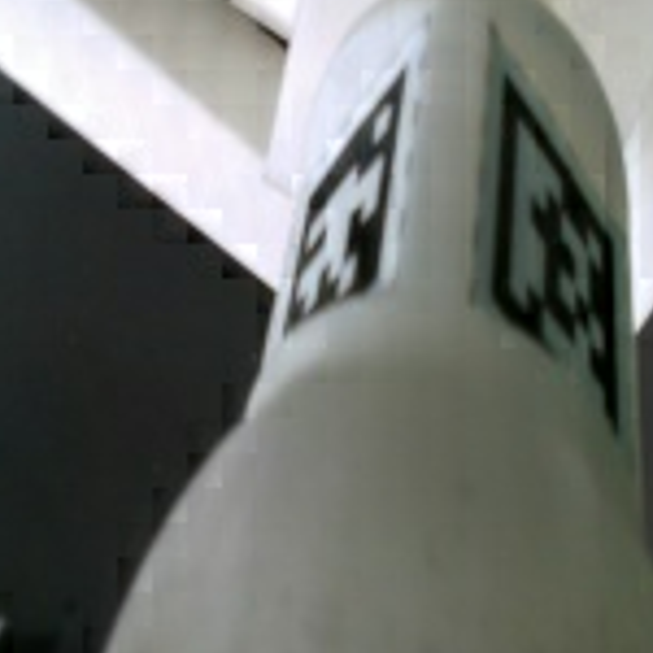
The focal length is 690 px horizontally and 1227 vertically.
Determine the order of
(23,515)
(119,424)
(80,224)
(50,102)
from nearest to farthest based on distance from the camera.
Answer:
(50,102)
(80,224)
(119,424)
(23,515)

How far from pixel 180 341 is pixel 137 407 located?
2.7 centimetres

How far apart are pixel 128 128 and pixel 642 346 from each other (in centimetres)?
15.6

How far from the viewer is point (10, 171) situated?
0.211m

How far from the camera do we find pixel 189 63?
0.162 metres

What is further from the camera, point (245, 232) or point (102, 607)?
point (102, 607)

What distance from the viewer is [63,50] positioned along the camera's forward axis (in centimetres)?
15.6

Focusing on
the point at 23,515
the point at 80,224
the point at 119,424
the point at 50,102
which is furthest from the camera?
the point at 23,515

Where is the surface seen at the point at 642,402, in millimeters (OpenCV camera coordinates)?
(102, 14, 222)

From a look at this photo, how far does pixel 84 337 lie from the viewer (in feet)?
0.772

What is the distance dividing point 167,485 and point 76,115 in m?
0.116

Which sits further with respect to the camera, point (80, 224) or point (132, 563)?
point (132, 563)

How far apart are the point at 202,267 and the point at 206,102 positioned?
0.062 m

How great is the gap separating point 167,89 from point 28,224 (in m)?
0.084

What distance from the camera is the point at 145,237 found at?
21.5cm

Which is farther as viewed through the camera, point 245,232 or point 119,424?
point 119,424

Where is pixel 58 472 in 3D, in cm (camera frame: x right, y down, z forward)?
(-10.2, 3.1, 26.4)

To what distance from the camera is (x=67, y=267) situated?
0.734ft

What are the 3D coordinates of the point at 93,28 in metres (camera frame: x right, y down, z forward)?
(-0.052, -0.037, 0.154)

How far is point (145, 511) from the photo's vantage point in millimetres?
268

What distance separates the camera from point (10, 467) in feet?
0.871

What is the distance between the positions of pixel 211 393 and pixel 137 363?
2.6 centimetres

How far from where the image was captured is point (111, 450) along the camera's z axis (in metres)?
0.256
